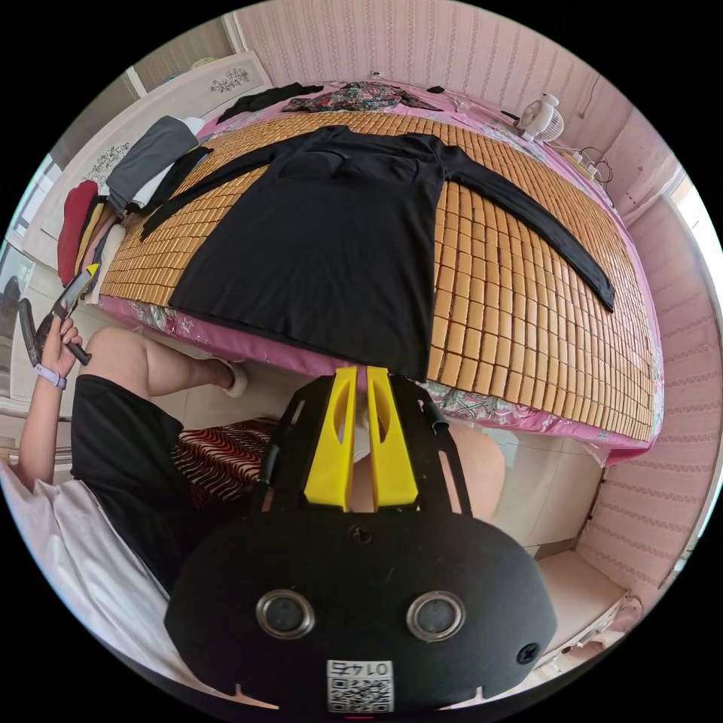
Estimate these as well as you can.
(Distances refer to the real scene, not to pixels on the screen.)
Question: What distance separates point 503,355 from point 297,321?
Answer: About 0.261 m.

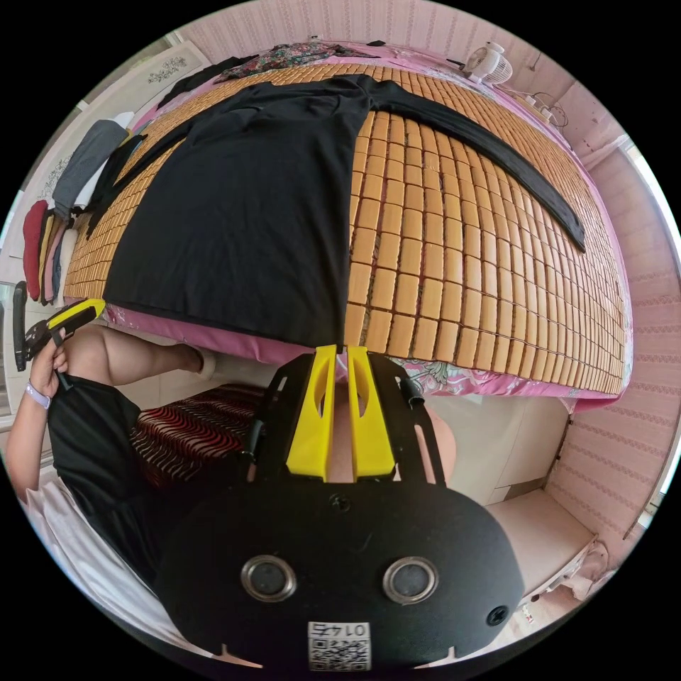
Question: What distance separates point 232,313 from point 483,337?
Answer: About 0.248 m.

